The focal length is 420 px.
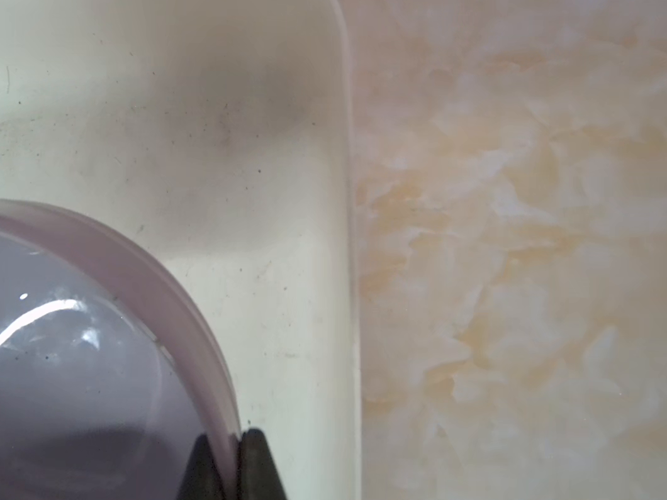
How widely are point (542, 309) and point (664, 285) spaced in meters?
0.046

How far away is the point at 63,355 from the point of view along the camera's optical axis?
12.1 cm

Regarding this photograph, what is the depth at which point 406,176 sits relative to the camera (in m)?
0.215

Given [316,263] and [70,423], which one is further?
[316,263]

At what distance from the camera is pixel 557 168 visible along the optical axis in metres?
0.215

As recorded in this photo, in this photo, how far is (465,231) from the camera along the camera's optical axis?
21.5 centimetres

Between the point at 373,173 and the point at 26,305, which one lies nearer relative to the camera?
the point at 26,305

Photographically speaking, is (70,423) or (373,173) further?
(373,173)

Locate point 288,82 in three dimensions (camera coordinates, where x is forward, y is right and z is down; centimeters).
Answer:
(21.4, -2.4, -8.1)

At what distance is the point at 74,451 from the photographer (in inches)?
4.88

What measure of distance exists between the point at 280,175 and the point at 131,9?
0.333ft

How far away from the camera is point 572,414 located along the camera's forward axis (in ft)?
0.703

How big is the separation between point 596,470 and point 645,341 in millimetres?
54

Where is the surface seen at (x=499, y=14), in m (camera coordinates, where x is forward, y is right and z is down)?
(0.216, 0.075, -0.105)

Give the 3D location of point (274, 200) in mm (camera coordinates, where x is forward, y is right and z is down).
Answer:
(214, -31, -24)

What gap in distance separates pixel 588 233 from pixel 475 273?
0.158 feet

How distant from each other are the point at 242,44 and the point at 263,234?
0.093 meters

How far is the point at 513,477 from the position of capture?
8.42 inches

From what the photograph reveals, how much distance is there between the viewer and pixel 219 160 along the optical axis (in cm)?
21.4

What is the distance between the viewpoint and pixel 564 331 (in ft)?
0.704

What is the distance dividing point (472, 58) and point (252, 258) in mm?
138
